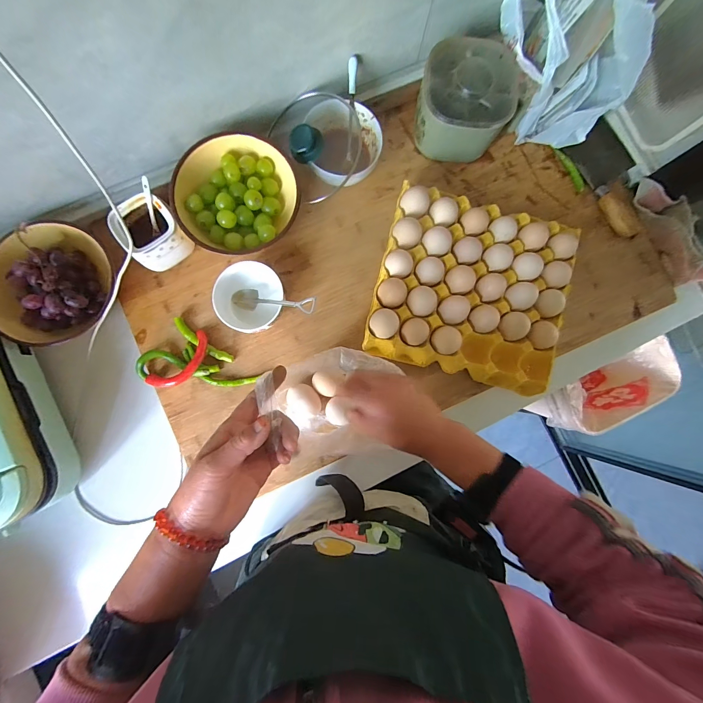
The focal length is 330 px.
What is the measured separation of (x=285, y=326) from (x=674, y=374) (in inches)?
32.21

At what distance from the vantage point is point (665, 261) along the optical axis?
58.2 cm

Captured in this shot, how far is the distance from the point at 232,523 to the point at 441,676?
21.5 centimetres

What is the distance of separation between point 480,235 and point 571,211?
19.6cm

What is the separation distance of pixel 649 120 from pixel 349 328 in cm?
56.5

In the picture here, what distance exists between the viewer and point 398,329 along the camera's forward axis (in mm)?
511

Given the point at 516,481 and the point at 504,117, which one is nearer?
the point at 516,481

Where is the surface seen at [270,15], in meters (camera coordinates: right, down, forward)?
(-0.094, -0.392, 0.385)

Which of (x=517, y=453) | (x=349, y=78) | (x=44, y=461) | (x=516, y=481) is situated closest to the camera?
(x=516, y=481)

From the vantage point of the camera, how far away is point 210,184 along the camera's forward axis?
50.3cm

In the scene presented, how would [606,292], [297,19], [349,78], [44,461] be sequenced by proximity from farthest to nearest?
1. [606,292]
2. [349,78]
3. [44,461]
4. [297,19]

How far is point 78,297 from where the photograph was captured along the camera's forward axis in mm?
506

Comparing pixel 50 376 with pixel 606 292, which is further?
pixel 606 292

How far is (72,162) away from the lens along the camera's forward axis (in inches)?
17.39

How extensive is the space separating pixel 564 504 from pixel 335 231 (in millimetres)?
471

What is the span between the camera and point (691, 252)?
1.902 ft

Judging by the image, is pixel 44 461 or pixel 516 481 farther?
pixel 44 461

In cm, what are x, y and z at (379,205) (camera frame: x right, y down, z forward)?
(4.7, -24.7, 55.6)

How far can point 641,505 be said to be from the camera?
4.322 feet

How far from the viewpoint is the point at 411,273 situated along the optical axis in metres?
0.516

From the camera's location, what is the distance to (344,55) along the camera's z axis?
0.491 m

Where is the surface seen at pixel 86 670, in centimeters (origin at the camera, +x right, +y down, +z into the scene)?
(-19.5, 23.5, 24.4)

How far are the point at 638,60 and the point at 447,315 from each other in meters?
0.359
